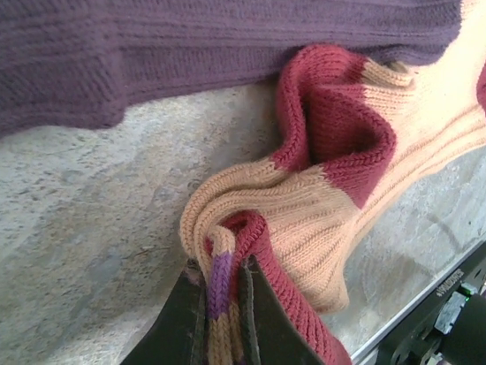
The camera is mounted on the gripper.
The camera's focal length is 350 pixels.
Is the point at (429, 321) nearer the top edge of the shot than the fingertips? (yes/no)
No.
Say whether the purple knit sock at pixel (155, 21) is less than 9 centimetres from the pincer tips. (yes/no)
Yes.
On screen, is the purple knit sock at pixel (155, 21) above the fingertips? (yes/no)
Yes.
